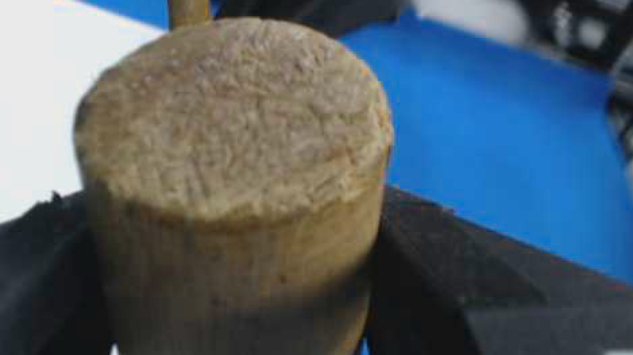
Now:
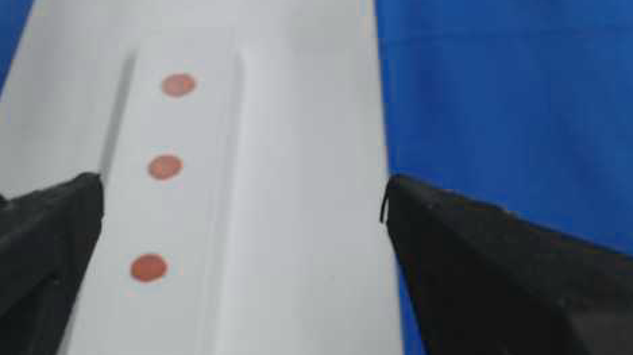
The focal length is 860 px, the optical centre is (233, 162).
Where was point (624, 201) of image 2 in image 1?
out of view
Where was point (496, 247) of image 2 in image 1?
on the gripper
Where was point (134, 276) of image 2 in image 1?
out of view
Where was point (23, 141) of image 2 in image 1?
out of view
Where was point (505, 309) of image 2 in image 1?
on the gripper
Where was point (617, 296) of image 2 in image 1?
on the gripper
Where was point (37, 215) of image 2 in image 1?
on the gripper
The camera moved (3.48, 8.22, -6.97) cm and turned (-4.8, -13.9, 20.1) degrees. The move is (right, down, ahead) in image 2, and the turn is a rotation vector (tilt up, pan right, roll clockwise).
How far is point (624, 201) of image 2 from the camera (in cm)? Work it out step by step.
Match in image 1: out of view, so can't triangulate
Depth by eye ~ 40.7 cm
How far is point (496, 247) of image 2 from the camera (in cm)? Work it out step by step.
Match in image 1: it moves with the camera, so can't triangulate
Depth by eye ~ 11.5 cm
